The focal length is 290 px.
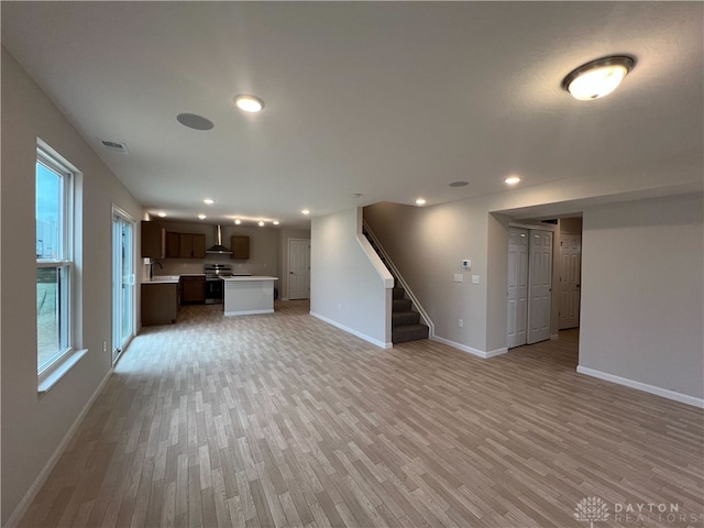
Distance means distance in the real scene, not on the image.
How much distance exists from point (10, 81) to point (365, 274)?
14.4 ft

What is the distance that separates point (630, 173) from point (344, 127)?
9.45ft

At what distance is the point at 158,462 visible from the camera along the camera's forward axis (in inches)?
77.4

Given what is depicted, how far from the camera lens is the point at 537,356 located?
14.4ft

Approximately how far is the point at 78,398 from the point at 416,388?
311 cm

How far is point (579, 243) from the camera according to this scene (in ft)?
19.9

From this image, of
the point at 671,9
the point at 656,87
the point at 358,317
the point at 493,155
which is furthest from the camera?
the point at 358,317

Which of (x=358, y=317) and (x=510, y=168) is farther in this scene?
(x=358, y=317)

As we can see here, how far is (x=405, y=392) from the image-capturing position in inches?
122

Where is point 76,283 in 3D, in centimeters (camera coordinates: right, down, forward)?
(-233, 16, 243)

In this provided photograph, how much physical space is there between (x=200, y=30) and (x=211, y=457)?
98.6 inches

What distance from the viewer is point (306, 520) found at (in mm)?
1554

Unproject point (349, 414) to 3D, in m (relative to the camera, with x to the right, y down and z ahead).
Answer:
(-0.03, 1.37, 2.63)

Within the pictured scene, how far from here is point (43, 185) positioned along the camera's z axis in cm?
209

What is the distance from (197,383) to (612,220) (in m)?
5.20

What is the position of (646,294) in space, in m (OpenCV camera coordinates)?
(3.27, 0.34, 3.20)

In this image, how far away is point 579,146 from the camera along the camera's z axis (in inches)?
94.6

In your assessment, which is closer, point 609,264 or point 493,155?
point 493,155

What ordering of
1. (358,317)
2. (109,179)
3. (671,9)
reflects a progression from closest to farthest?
(671,9), (109,179), (358,317)

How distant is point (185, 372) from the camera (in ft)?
11.6

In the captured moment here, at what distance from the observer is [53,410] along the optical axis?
1.95 meters

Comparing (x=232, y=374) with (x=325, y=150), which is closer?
(x=325, y=150)

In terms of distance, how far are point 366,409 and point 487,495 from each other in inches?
47.1
